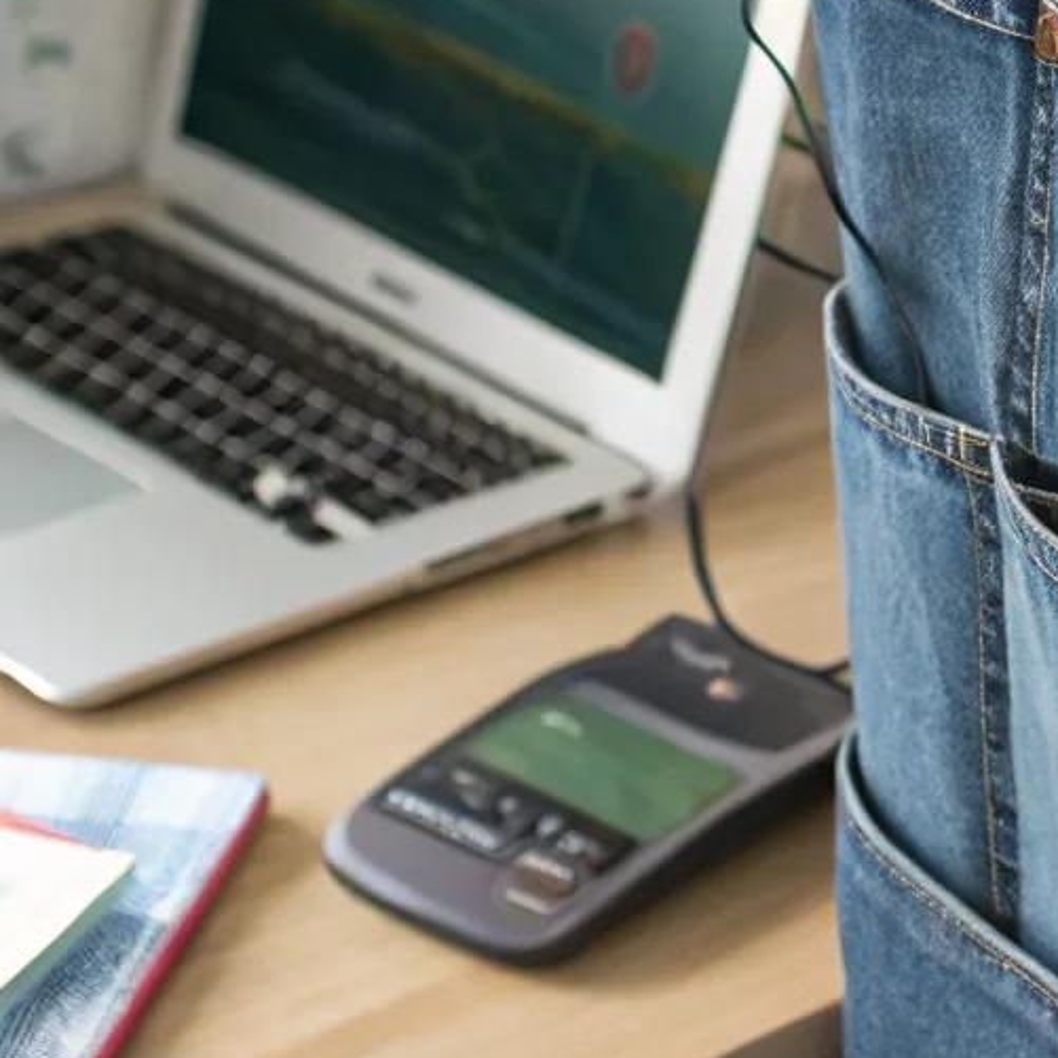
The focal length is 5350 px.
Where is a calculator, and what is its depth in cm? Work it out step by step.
Position in the image: (592, 795)
Endpoints: (351, 885), (837, 685)
Apparent size = √((837 - 351)² + (885 - 685)²) = 526 px
True size ≈ 14.3 cm
Distance = focal length × true size / apparent size = 5350 × 14.3 / 526 = 145.4 cm
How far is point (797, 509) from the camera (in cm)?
164.6
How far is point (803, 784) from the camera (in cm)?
146.9
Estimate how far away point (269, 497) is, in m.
1.61
